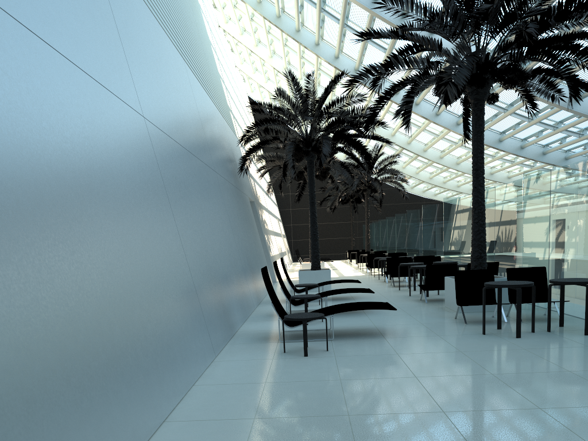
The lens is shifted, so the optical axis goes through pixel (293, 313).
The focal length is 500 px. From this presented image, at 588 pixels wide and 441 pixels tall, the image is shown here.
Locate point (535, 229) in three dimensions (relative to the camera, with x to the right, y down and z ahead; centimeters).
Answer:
(460, -160, 955)

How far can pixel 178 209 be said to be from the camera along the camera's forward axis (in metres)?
6.97

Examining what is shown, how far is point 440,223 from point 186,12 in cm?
1025

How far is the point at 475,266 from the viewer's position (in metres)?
10.1

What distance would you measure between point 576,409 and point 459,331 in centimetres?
379

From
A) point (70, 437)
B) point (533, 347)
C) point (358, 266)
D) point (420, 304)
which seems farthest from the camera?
point (358, 266)

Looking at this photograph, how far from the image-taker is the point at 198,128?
1070 cm

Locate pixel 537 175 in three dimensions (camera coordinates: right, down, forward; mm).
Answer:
(4581, -2598, 9407)

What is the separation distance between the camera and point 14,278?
9.16ft

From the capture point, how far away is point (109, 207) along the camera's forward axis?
4468mm

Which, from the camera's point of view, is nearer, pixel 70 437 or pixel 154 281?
pixel 70 437

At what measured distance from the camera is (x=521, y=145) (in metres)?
20.9

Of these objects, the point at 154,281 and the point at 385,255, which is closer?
the point at 154,281

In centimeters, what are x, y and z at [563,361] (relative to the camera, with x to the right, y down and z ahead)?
(313, 55, 581)

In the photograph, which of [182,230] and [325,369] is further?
[182,230]

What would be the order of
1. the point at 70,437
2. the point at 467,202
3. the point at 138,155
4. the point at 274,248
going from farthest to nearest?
the point at 274,248 > the point at 467,202 > the point at 138,155 > the point at 70,437

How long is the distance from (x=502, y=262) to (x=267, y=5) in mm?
15410

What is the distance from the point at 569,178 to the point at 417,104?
1360 cm

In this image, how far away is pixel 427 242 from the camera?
18.0m

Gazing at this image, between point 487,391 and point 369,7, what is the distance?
13.9m

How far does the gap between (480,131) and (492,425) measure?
7.65m

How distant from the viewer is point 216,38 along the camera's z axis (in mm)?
22628

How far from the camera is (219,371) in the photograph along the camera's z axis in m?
6.09
